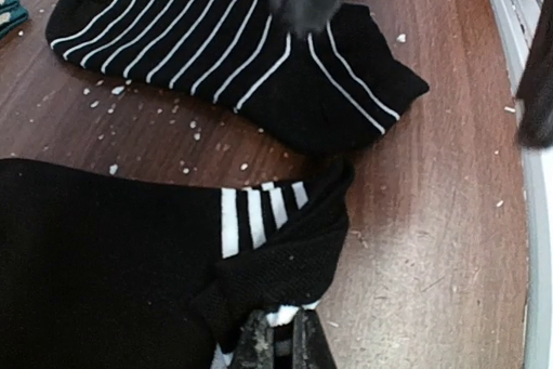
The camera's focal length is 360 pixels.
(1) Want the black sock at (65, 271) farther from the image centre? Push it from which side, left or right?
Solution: right
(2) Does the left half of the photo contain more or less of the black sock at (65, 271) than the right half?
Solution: more
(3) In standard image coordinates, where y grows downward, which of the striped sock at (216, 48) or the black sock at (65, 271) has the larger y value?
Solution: the black sock
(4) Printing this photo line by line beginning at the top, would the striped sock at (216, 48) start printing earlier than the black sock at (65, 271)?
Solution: yes
